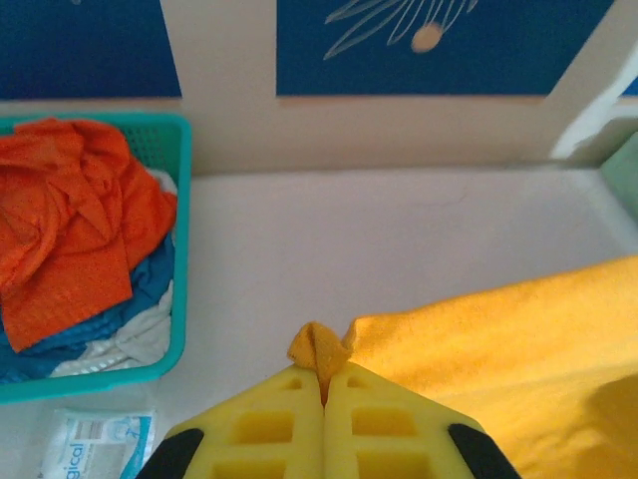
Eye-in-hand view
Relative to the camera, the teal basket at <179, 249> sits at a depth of 42.0 cm.
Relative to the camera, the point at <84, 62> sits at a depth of 45.4 cm.
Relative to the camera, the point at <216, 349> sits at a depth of 47.0 cm.
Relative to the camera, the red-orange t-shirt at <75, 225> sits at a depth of 44.3 cm.
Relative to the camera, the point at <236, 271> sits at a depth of 52.8 cm.
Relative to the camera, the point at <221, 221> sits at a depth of 56.9 cm.
